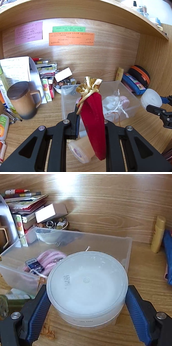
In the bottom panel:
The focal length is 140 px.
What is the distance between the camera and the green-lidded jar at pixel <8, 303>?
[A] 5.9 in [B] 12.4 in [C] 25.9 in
A

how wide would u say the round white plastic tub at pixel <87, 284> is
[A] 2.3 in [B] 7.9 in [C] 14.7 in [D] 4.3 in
A

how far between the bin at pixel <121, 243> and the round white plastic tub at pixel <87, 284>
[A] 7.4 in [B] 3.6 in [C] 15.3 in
A

